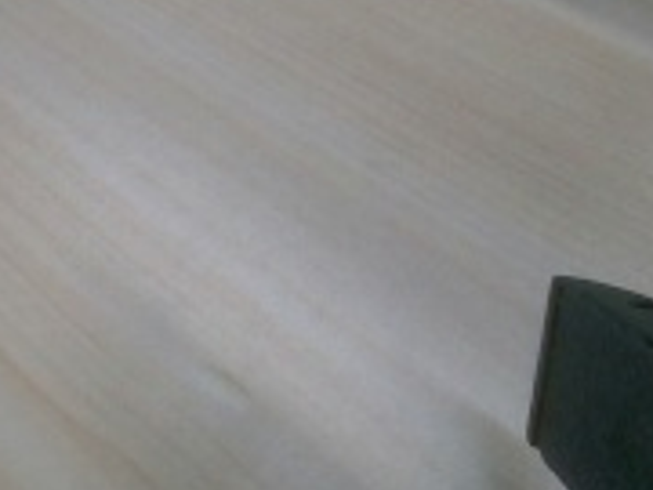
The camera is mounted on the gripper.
Prompt: farther from camera: the point at (103, 9) or the point at (585, 306)?
Response: The point at (103, 9).

Prompt: farther from camera: the point at (527, 67) or the point at (248, 274)?
Response: The point at (527, 67).

Prompt: What is the distance between the camera and the point at (317, 255), in m?
Response: 0.144 m.

Prompt: How far is the point at (600, 74) from where the picture was taken, in m?
Response: 0.163 m.

Prompt: What is the distance between the camera and the point at (371, 128), in m?
Response: 0.158 m.

